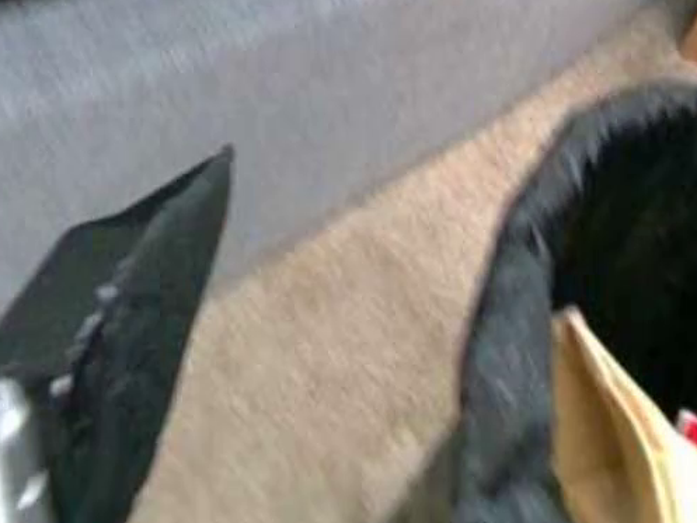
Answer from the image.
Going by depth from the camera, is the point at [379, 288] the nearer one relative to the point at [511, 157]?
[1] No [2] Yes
2
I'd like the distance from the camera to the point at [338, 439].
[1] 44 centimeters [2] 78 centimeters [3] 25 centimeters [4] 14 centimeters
1
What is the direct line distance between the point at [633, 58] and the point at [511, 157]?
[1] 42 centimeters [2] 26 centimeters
2
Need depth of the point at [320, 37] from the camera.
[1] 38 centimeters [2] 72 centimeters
1
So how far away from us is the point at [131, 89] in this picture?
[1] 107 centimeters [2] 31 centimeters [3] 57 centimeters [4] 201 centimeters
2
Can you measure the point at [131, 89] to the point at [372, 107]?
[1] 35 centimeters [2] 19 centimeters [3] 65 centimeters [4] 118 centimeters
2
